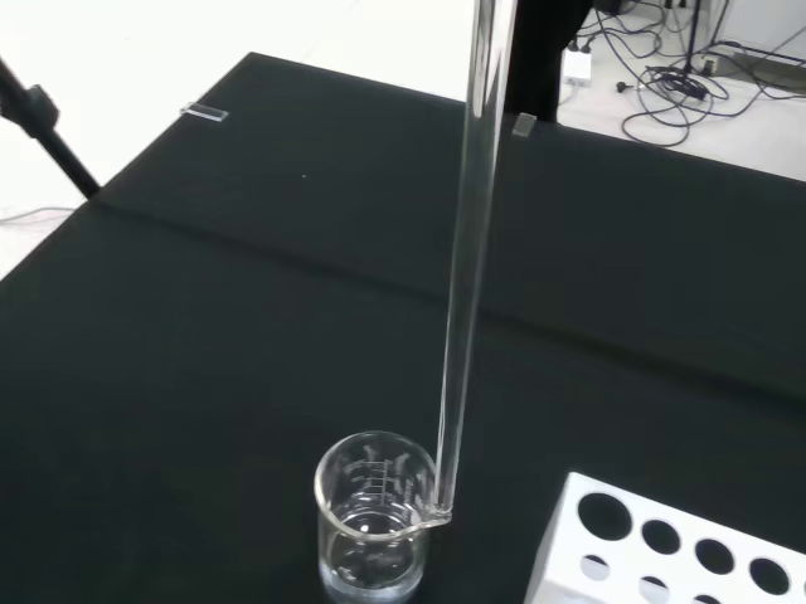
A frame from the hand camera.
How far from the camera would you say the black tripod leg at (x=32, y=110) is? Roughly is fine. 27 inches
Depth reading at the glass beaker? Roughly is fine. 18 inches
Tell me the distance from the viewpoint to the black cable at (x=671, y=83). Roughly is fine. 95 inches
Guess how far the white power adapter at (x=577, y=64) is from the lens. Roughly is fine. 98 inches
